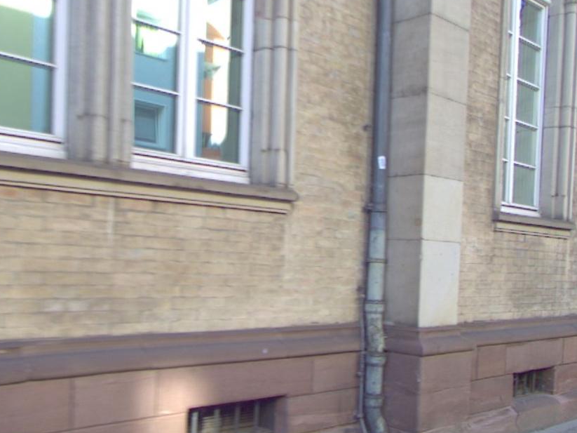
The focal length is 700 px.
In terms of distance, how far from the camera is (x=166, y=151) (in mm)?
4139

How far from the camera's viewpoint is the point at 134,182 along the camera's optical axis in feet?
12.0

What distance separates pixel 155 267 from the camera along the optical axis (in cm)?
376

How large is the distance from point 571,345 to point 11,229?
5538 millimetres

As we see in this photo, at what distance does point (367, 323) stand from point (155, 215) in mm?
2019

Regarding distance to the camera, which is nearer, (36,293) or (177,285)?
(36,293)

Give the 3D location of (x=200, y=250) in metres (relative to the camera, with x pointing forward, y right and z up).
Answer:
(4.02, -0.52, -0.19)

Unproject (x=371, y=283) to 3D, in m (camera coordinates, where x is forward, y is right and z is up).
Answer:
(5.17, 0.58, -0.47)

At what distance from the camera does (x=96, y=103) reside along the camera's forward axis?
3538mm

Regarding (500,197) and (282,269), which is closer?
(282,269)

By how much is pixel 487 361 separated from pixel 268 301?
7.14ft

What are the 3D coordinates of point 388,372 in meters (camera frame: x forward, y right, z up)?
(5.02, 0.70, -1.07)

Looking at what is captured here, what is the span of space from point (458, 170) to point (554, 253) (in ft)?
6.43

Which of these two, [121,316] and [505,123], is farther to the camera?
[505,123]

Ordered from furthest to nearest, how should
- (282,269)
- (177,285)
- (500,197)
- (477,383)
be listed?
(500,197), (477,383), (282,269), (177,285)

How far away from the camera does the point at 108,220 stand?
355cm

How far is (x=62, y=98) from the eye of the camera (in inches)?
144

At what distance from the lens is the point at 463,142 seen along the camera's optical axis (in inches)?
214

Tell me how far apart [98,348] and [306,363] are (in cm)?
159

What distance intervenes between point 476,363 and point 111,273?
3.24 metres

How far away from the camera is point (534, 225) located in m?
6.49

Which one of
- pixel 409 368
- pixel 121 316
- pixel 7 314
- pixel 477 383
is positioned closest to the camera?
pixel 7 314

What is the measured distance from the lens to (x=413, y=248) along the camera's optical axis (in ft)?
16.8
